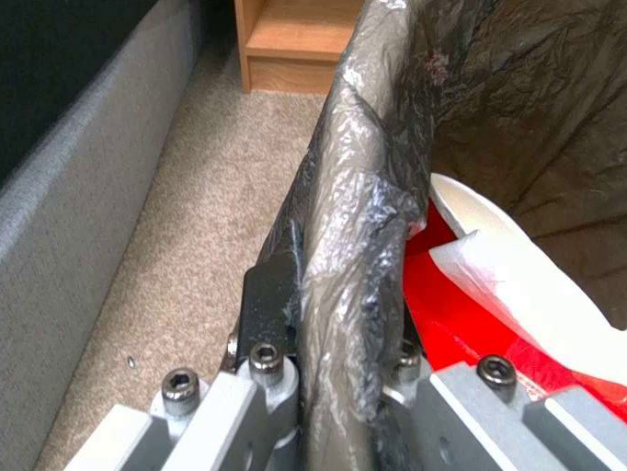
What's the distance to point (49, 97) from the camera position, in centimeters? about 40.6 centimeters
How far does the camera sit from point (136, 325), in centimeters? about 51.6 centimeters
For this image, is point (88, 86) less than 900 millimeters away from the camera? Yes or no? yes
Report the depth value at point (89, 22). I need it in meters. about 0.448 meters
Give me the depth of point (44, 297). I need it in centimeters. about 40.8 centimeters
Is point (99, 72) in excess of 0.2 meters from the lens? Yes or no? yes
